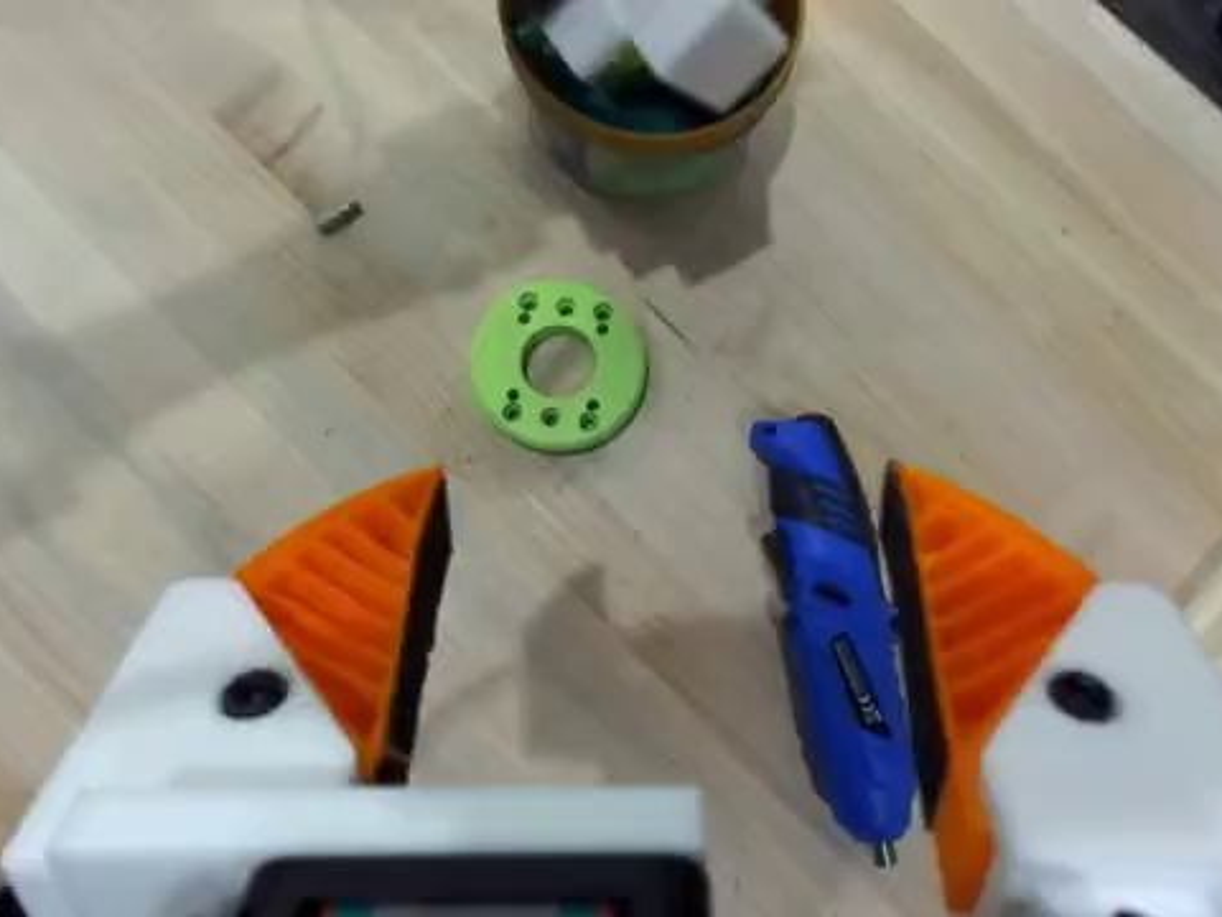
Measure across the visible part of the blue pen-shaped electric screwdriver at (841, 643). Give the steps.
Real span: about 21.7 cm
Endpoints: (801, 416), (880, 865)
Apparent span = sqrt((880 - 801)^2 + (865 - 416)^2) = 456 px
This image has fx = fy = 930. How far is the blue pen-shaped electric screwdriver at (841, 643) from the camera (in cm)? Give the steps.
Distance from the camera = focal length * real span / apparent span = 930 * 21.7 / 456 = 44.3 cm
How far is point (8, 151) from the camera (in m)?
0.491
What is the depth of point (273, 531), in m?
0.468
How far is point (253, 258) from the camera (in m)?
0.489
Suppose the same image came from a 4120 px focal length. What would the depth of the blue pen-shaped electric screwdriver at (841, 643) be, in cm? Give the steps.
Distance from the camera = focal length * real span / apparent span = 4120 * 21.7 / 456 = 196.1 cm
